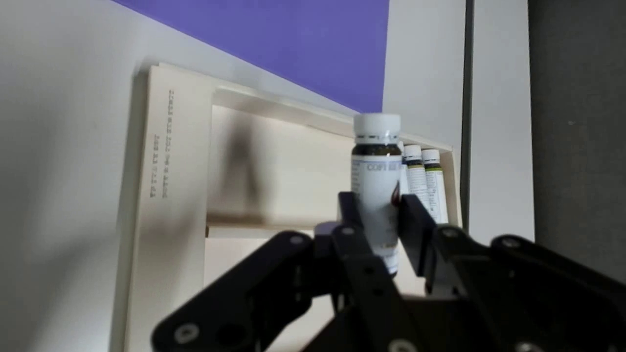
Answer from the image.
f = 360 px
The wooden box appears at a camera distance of 0.204 m.
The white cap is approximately 0.014 m in width.
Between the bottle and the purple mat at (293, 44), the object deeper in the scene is the purple mat.
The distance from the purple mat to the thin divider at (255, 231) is 0.165 m.
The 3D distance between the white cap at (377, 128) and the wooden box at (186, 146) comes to 0.109 m.
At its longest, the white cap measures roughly 0.022 m.
